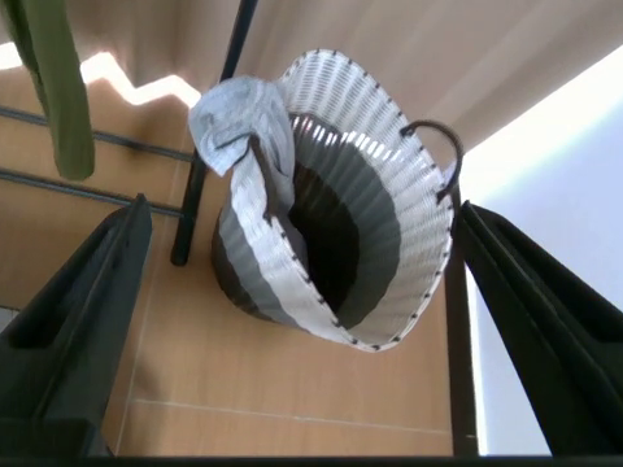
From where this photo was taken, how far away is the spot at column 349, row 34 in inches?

38.1 in

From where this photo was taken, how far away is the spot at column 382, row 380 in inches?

42.6 in

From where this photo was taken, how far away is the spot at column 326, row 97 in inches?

31.0 in

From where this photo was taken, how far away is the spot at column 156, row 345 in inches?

35.0 in

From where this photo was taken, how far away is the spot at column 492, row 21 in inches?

37.2 in

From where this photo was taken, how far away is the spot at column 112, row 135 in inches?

38.7 in

